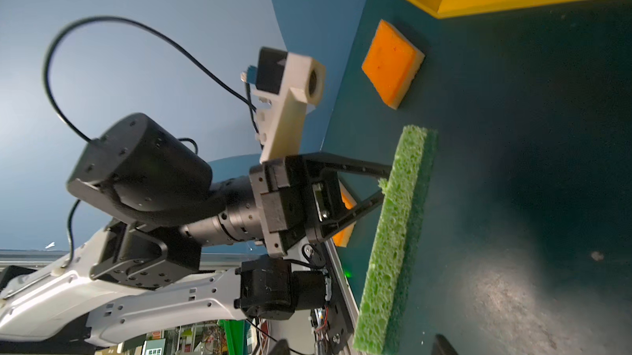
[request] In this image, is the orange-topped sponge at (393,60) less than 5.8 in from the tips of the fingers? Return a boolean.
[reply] false
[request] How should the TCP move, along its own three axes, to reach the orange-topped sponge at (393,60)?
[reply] 2.2 in right, then 3.2 in up, then 12.8 in forward
